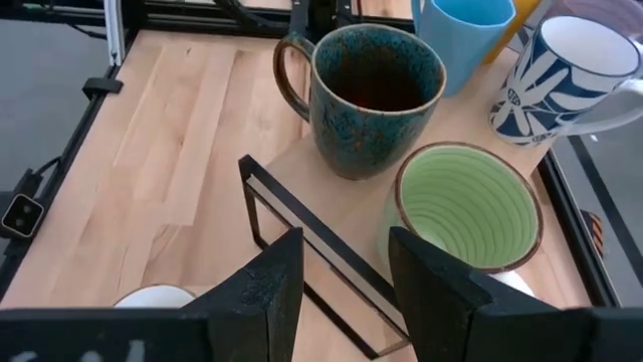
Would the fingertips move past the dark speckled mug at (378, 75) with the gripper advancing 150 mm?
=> No.
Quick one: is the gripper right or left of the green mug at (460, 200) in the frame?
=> left
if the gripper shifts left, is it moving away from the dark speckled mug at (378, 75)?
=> Yes.
